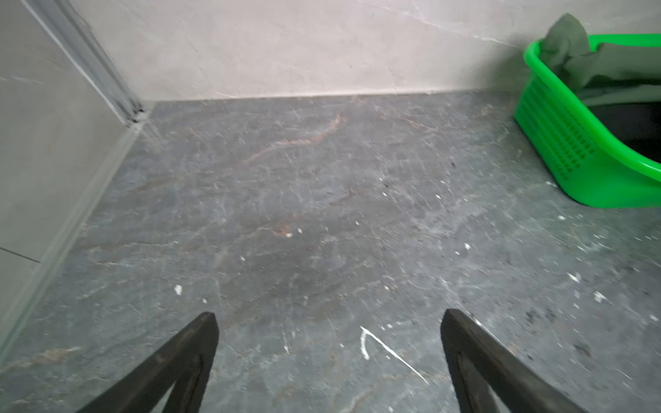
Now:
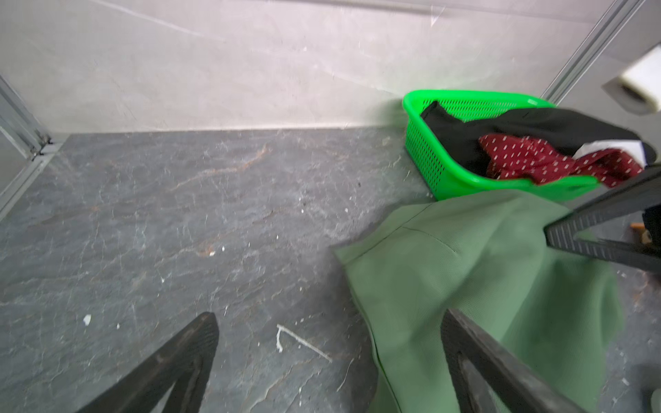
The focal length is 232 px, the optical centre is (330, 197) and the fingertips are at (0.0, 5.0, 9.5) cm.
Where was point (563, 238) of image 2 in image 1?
out of view
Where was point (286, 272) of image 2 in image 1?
[369, 265]
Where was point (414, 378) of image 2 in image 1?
out of view
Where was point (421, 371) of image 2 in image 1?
out of view
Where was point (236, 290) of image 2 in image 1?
[315, 280]
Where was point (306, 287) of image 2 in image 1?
[393, 287]
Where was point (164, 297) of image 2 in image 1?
[244, 277]
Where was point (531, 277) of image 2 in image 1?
out of view
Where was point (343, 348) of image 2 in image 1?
[441, 369]
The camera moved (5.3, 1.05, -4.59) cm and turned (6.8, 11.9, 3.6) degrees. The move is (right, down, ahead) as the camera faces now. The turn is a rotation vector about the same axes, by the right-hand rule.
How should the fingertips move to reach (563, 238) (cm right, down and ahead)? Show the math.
Same point in image 1: out of view, so can't triangulate
Depth by eye ≈ 17.9 cm
Right of the camera ≈ 18.0 cm
Down from the camera ≈ 3.0 cm
Offset = (right, down, depth) - fingertips = (18.0, 3.0, 17.9) - (0.0, 5.0, 9.5) = (18.0, -2.0, 8.4) cm
Is that point where the fingertips would close? no
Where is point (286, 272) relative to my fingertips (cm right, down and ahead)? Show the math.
Same point in image 1: (369, 265)
Lens distortion: small
With the camera's turn undone = (369, 265) rotated by (-6.8, -11.9, -3.6) degrees = (326, 294)
Disparity in x = 326 - 286 = 40 px
Pixels from centre = 326 - 330 = -4 px
Depth = (focal length × move right - pixels from centre × move ahead) / disparity = (232 × 5.3 - (-4) × (-4.59)) / 40 = (1229.6 - 18.36) / 40 = 1211.24 / 40 = 30.3 cm
Right of the camera ≈ -5.7 cm
Down from the camera ≈ 9.2 cm
Offset = (right, down, depth) - fingertips = (-5.7, 9.2, 30.3) - (0.0, 5.0, 9.5) = (-5.7, 4.2, 20.8) cm
Is that point where the fingertips would close? no
